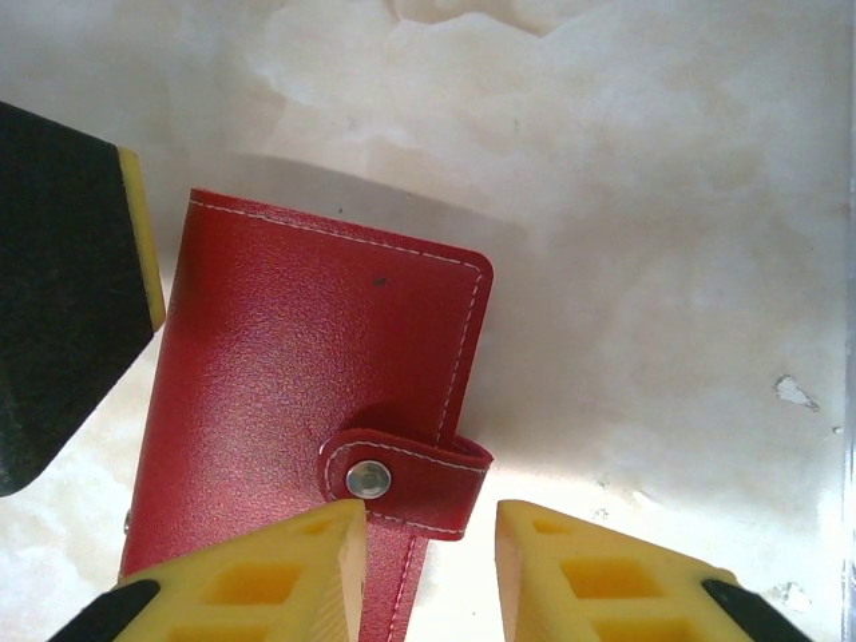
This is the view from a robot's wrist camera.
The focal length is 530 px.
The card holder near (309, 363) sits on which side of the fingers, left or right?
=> left
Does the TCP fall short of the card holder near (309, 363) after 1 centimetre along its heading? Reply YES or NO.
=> YES
